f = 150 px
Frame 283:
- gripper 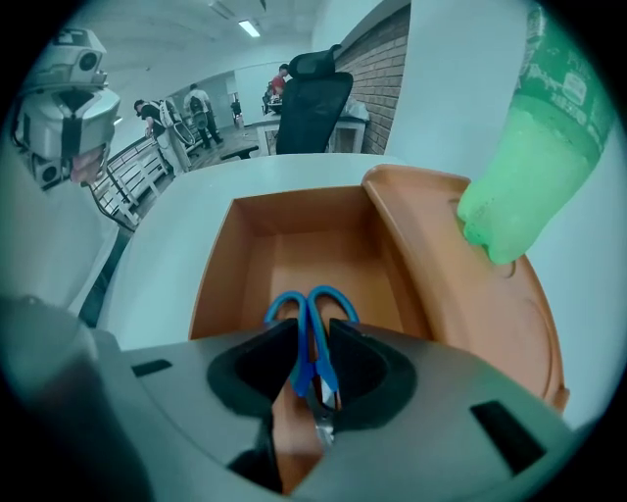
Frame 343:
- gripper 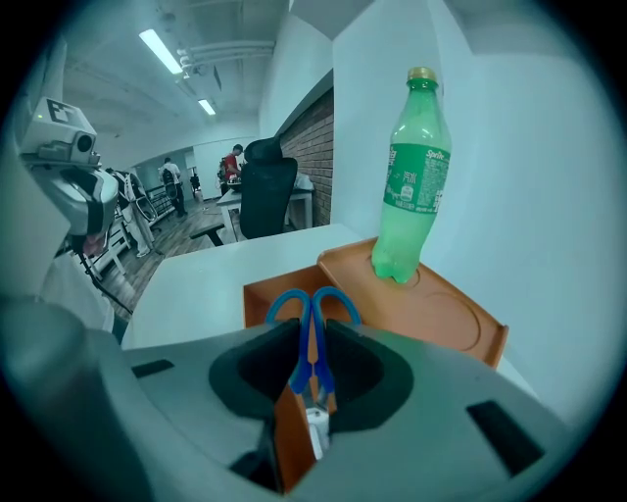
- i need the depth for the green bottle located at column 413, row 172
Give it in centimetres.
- ~10.6 cm
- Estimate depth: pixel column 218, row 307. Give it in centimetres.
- ~22.4 cm
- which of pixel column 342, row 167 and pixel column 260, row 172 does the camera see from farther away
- Pixel column 260, row 172
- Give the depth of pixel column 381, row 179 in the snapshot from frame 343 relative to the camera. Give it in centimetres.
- ~31.9 cm
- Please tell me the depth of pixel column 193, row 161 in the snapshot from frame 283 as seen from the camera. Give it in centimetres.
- ~249.4 cm
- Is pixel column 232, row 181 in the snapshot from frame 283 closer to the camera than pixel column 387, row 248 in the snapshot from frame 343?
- No
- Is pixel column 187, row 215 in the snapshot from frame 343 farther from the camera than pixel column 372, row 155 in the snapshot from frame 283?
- Yes
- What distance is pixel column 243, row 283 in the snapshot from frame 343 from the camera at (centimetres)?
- ~27.5 cm
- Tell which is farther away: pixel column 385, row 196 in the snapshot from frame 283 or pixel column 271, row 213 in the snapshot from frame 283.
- Pixel column 271, row 213 in the snapshot from frame 283
